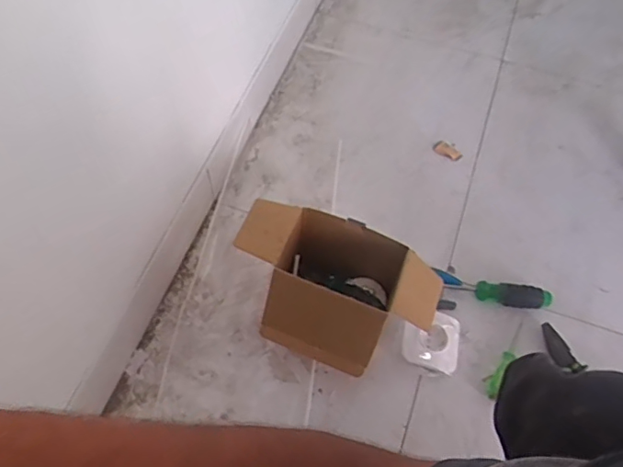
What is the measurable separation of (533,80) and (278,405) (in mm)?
732

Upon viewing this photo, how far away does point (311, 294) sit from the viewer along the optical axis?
65.8cm

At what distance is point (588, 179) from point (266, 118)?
0.567m

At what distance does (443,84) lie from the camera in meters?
1.000

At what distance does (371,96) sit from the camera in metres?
1.006

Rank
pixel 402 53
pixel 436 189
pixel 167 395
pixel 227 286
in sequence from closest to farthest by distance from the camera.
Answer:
pixel 167 395
pixel 227 286
pixel 436 189
pixel 402 53

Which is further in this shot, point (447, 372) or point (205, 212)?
point (205, 212)

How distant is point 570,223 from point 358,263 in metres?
0.438

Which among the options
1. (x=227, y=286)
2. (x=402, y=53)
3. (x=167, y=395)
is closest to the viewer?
(x=167, y=395)

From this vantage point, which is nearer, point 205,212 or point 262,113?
point 205,212

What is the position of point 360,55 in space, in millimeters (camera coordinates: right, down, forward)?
(96, -348, 1065)

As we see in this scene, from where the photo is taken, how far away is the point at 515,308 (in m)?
0.798

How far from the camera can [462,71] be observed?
1044 millimetres

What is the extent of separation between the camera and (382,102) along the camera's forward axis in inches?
39.58

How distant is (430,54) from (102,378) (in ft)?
2.693

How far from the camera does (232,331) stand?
0.780 meters

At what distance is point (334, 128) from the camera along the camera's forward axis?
3.196ft

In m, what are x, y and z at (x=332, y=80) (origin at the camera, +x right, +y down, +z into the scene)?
(0.039, -0.292, 1.036)

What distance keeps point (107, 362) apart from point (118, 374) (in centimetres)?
3.0

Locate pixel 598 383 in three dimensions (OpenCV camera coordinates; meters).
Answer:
(0.201, 0.105, 0.380)

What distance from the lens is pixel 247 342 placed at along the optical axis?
0.772 meters

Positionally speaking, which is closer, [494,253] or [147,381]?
[147,381]

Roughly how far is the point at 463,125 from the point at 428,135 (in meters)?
0.064
